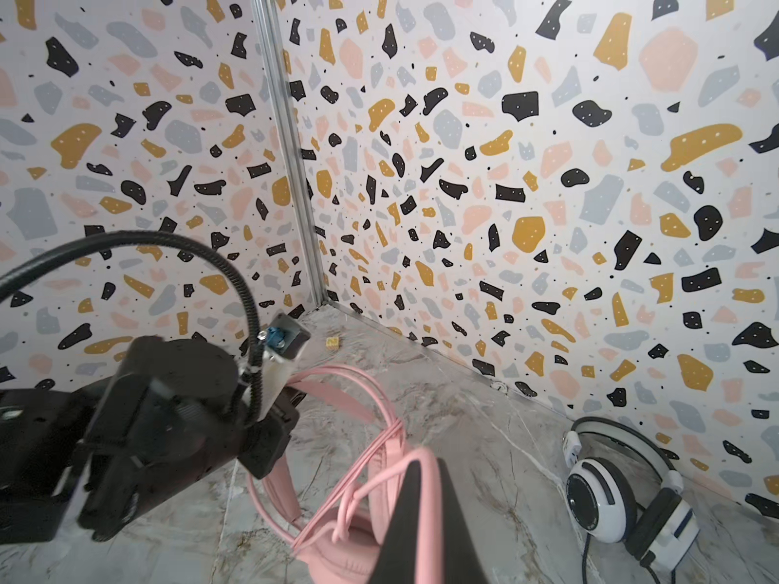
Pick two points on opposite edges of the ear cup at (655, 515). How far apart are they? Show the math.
Actual span ≈ 9.7 cm
Edge pixels: (630, 553), (673, 491)
Span in pixels = √((673 − 630)² + (553 − 491)²) = 75 px
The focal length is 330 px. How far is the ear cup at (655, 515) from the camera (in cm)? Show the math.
Distance = focal length × actual span ÷ span in pixels = 330 × 9.7 ÷ 75 = 42.7 cm
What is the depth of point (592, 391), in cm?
62.3
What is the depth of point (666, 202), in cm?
43.9
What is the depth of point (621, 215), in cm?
47.4
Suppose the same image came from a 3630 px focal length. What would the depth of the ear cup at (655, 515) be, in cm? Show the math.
Distance = focal length × actual span ÷ span in pixels = 3630 × 9.7 ÷ 75 = 469.5 cm
